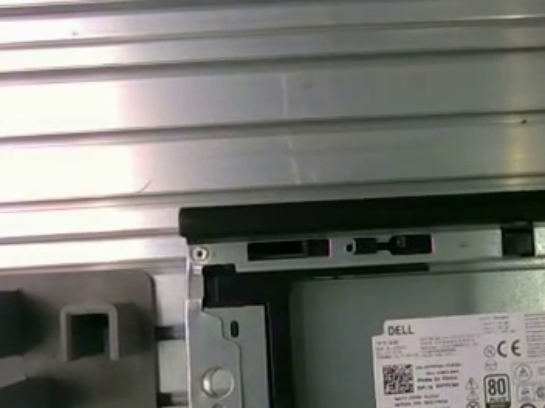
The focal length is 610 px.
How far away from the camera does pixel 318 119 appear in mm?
377

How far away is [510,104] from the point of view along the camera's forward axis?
0.376 meters

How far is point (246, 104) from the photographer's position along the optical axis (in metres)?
0.380

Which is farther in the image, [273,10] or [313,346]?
[273,10]

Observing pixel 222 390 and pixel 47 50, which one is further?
pixel 47 50

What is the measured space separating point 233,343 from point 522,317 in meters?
0.099

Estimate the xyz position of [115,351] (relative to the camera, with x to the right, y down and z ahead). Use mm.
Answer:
(-82, 77, 317)

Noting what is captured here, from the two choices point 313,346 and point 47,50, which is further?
point 47,50

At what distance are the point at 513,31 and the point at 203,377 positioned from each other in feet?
0.993

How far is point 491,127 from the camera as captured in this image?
37.4cm

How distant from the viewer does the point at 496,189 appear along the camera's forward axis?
14.53 inches

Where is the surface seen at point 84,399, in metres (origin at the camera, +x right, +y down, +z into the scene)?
(-0.110, 0.114, 0.352)

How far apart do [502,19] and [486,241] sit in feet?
0.772

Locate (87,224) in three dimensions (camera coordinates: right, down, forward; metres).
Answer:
(-0.110, 0.013, 0.372)

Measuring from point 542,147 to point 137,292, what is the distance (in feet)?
0.854

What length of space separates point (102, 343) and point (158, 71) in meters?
0.166

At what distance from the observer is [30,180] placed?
37.7 cm

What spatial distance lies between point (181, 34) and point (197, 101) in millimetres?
42

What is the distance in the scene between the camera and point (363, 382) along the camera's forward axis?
0.202m

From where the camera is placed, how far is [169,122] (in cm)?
37.9

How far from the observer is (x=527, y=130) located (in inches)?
14.71
